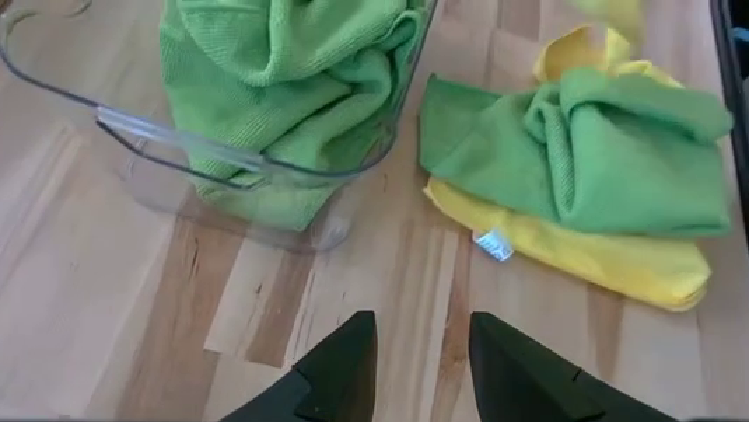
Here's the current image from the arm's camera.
(1) What's the real length of the green microfiber towel near x=587, y=152, longest dimension? Round it.
Solution: 8 inches.
(2) What's the grasp width for the green microfiber towel near x=587, y=152? Round it.
Solution: 4 inches.
(3) Give me the depth of the green microfiber towel near x=587, y=152. Round it.
Solution: 11 inches.
(4) Depth of the yellow cloth near x=653, y=268 from the viewer? Round it.
Solution: 12 inches.
